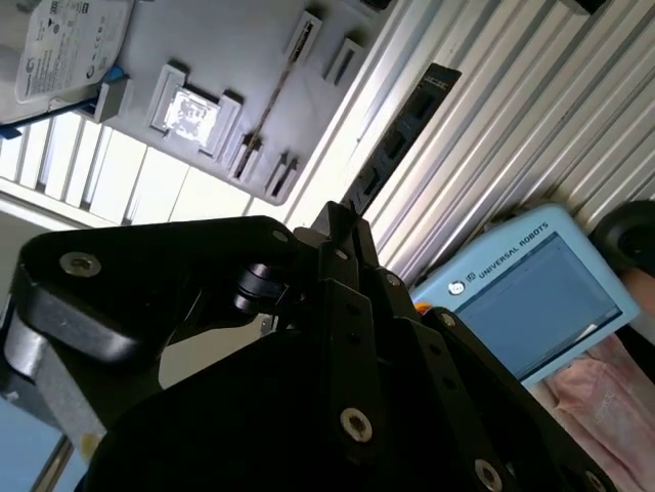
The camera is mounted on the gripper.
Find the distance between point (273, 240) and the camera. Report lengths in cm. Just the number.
10.6
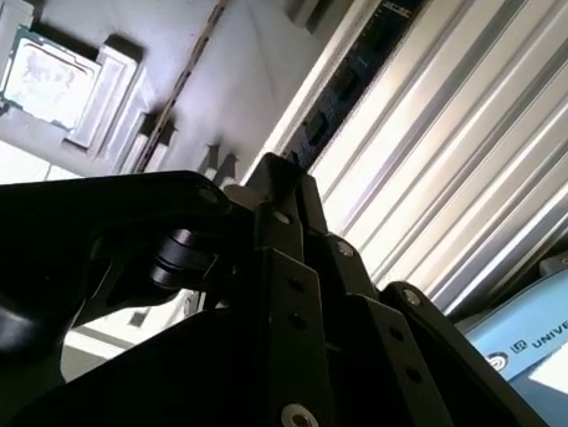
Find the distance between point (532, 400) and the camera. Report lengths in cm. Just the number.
33.9
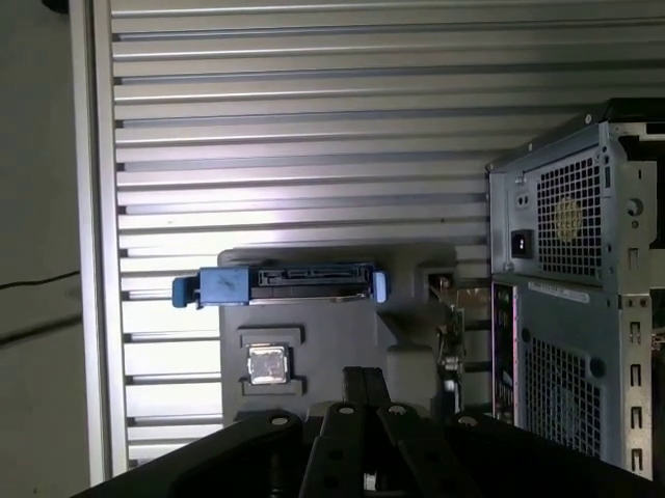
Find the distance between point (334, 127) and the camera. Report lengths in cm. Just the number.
37.8
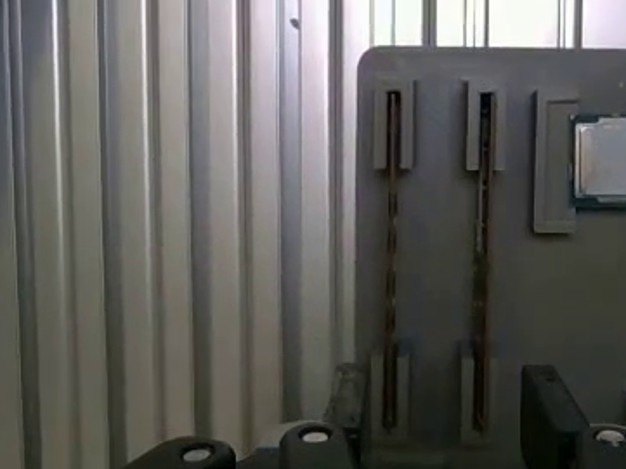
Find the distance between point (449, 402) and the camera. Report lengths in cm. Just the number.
29.7
